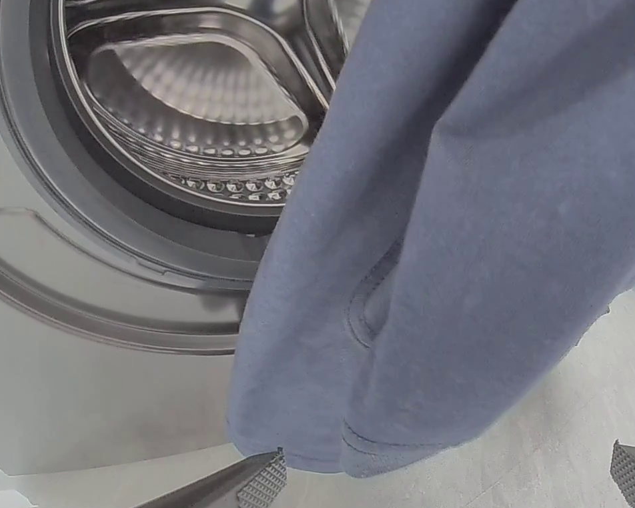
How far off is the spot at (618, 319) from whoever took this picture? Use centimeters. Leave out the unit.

106.2

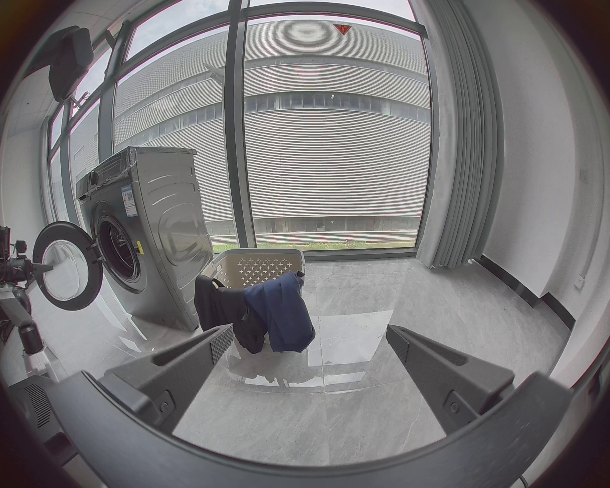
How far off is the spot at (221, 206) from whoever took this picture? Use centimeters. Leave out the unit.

117.1

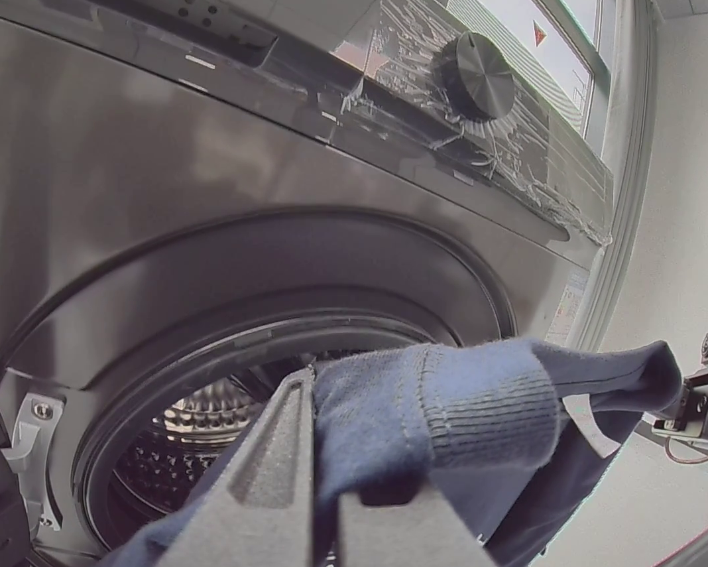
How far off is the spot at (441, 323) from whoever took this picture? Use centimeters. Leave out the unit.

27.4

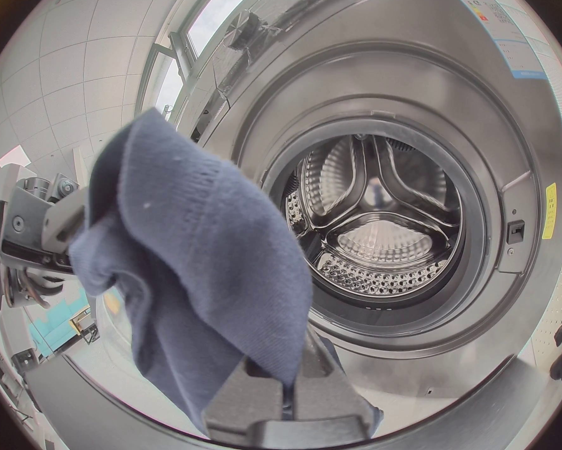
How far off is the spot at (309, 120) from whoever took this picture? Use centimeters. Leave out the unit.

16.1

